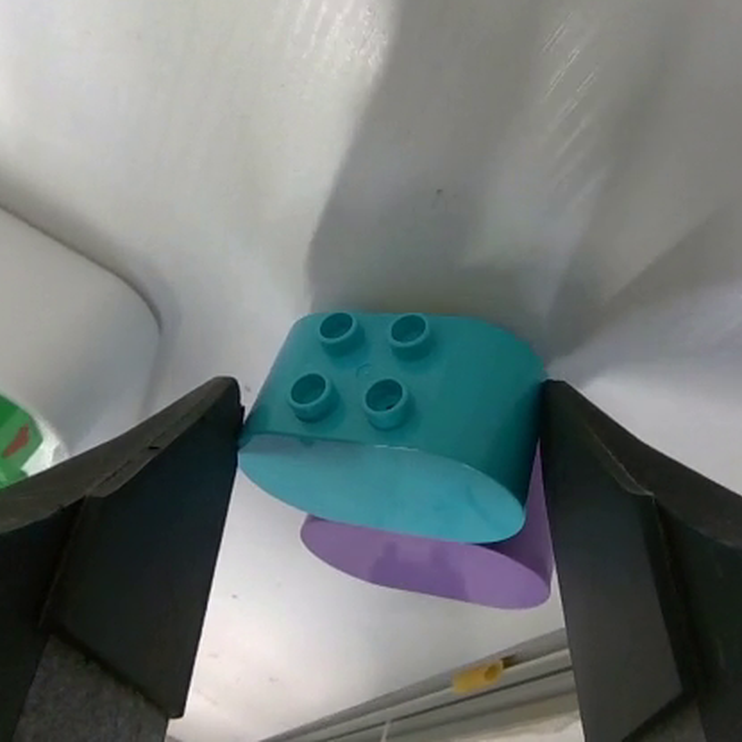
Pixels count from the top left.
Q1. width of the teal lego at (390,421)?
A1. 5.7 cm

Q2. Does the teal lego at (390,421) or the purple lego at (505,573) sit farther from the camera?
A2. The purple lego

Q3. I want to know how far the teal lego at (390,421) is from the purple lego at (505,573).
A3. 5.7 cm

